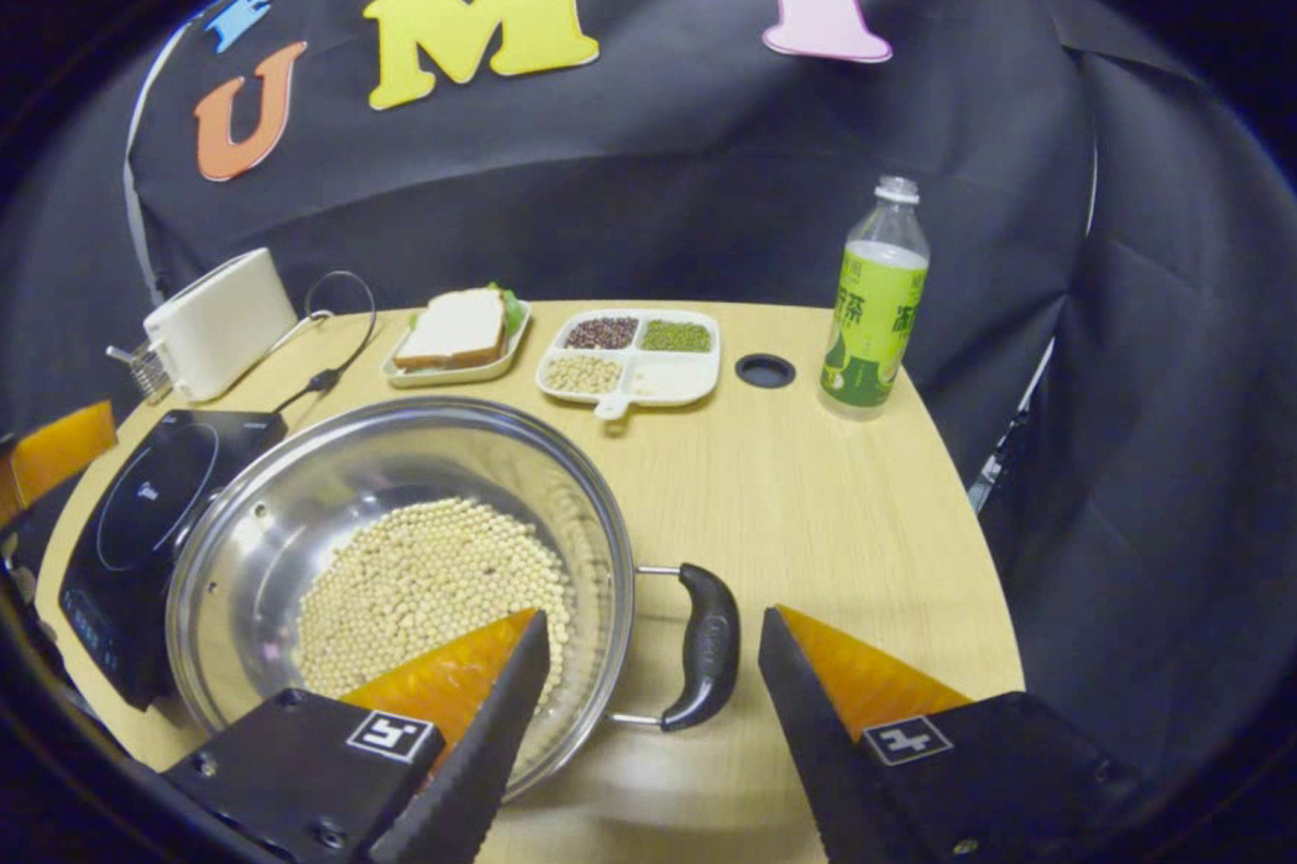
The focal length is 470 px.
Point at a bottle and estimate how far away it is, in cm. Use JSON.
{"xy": [888, 249], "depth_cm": 26.9}
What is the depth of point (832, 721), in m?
0.08
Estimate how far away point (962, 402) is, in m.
0.73
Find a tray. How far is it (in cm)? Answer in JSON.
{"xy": [667, 377], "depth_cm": 40.8}
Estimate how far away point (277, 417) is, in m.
0.33
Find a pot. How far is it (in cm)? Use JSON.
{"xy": [420, 451], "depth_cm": 27.8}
